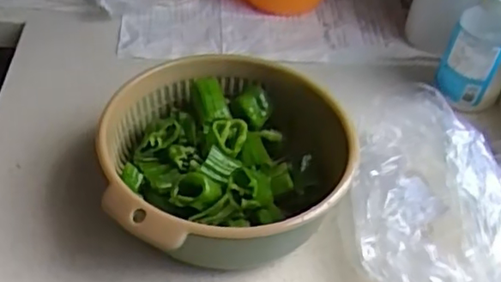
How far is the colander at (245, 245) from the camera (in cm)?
57.7
